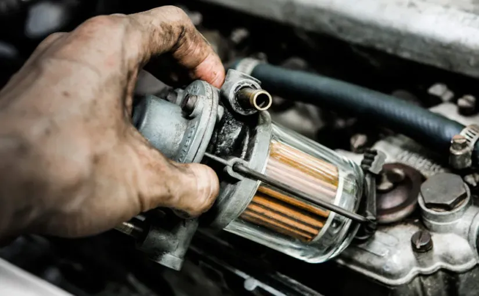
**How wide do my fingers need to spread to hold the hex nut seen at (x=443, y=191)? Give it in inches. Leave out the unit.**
0.9

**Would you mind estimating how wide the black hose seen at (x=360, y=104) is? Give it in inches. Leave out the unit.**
0.7

